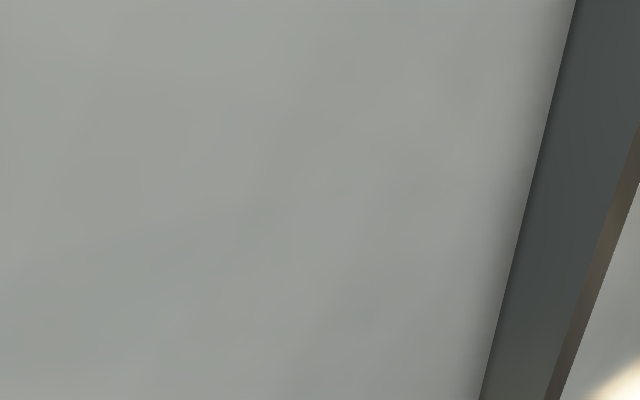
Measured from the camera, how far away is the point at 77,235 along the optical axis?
0.653 feet

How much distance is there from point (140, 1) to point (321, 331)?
0.19 metres

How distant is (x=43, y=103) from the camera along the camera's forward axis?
0.565 ft

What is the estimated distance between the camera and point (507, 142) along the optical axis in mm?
318

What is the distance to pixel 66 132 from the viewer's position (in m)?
0.18

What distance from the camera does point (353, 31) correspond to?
0.733 feet

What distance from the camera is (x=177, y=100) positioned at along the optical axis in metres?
0.20

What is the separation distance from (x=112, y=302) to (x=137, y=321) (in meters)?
0.02

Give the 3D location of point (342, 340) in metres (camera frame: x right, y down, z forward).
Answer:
(0.013, 0.078, 0.320)

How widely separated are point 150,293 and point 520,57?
209mm

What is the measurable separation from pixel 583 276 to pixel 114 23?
293 mm

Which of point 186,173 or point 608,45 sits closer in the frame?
point 186,173

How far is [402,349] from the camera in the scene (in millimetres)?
362

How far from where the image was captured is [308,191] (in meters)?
0.25

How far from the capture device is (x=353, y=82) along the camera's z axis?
0.773 feet

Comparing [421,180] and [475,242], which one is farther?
[475,242]

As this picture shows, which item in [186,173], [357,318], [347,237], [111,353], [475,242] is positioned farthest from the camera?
[475,242]

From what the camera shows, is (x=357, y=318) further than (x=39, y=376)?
Yes

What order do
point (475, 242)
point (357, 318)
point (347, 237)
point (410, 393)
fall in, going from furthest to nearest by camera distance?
point (410, 393) → point (475, 242) → point (357, 318) → point (347, 237)

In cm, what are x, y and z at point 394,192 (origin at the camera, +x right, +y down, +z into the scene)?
(3.7, -0.4, 28.4)

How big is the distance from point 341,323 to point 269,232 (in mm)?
88

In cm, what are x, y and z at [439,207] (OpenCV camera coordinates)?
(6.5, 0.4, 31.1)

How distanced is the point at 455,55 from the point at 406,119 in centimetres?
3.6
